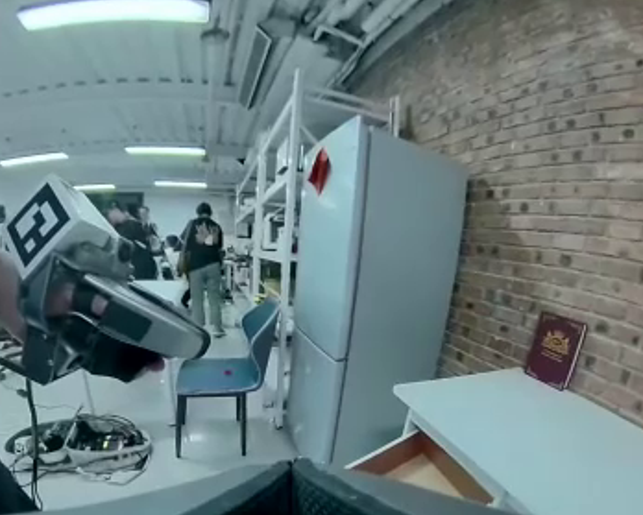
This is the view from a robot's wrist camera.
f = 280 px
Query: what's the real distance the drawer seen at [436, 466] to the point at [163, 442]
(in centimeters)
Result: 135.1 centimeters
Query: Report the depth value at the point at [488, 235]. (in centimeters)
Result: 108.0 centimeters
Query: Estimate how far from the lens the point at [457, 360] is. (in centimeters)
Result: 113.3 centimeters
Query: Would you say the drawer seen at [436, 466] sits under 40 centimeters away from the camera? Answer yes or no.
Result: no
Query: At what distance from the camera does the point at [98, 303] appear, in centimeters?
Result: 16.2 centimeters
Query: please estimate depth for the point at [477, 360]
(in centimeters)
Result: 103.7 centimeters
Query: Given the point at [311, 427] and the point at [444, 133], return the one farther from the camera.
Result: the point at [444, 133]
